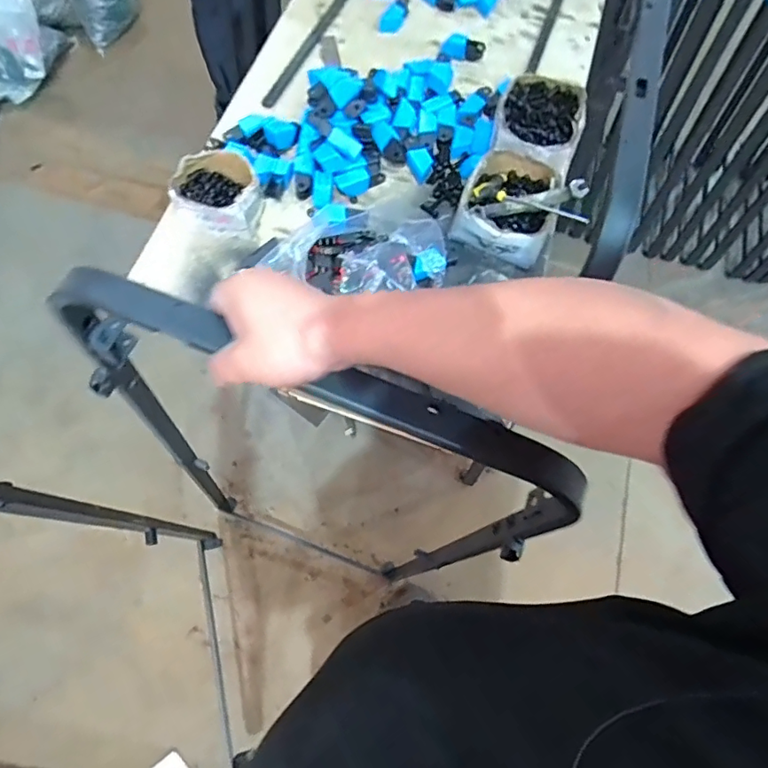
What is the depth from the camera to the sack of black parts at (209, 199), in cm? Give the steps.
Edges: (168, 193), (261, 193)
Actual span across the line of sight ≈ 14.7 cm
Span in the image = 261 − 168 = 93 px
Focal length ≈ 530 px
Distance = focal length × actual span ÷ span in the image = 530 × 14.7 ÷ 93 = 83.8 cm
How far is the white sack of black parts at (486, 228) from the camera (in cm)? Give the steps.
Edges: (530, 158), (487, 255)
Actual span across the line of sight ≈ 17.1 cm
Span in the image = √((530 − 487)² + (255 − 158)²) = 106 px
Distance = focal length × actual span ÷ span in the image = 530 × 17.1 ÷ 106 = 85.5 cm
